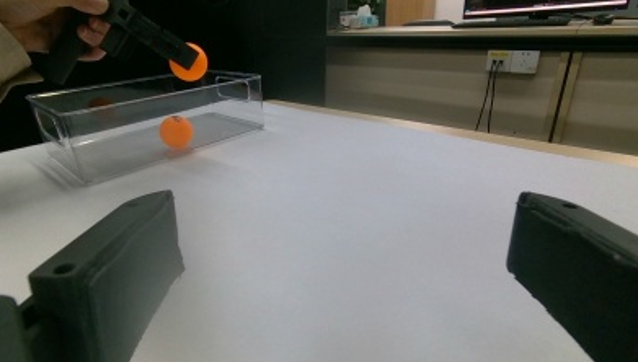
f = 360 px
### depth from camera for the point at x=567, y=92
Use mm.
1297

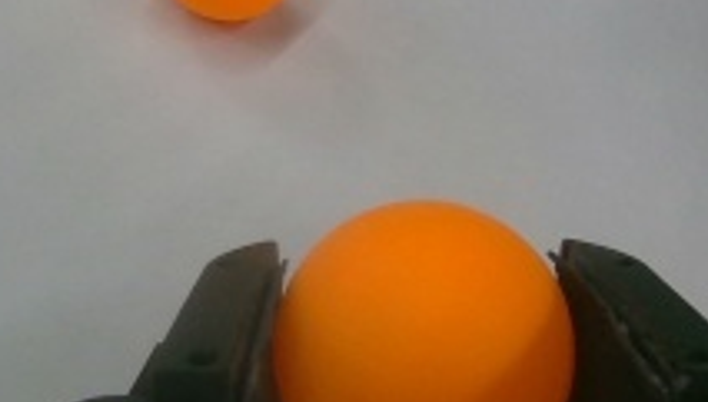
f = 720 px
### depth from camera for the point at x=357, y=383
Use mm.
77

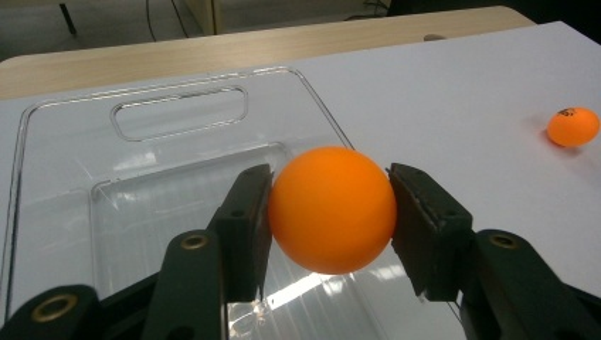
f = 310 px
### depth from camera for the point at x=29, y=295
Use mm.
180

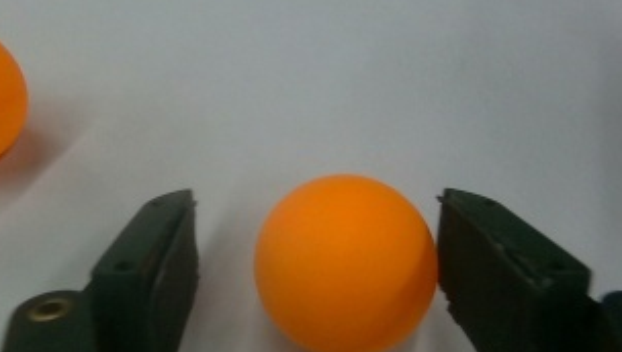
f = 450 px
### depth from camera for the point at x=41, y=13
Use mm.
166

